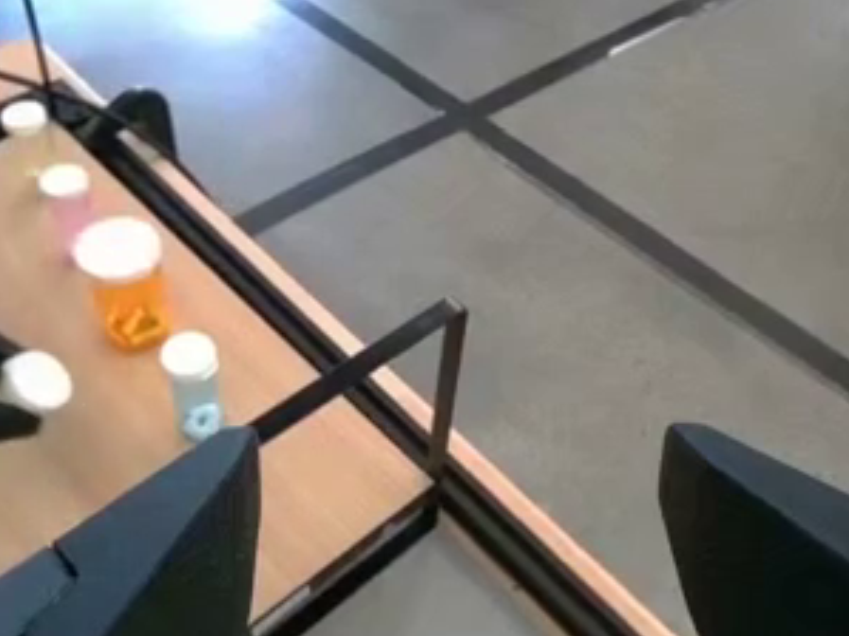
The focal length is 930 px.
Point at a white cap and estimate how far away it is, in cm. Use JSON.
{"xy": [120, 242], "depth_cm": 49.9}
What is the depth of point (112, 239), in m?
0.50
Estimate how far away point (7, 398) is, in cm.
39.4
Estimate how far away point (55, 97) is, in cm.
72.1
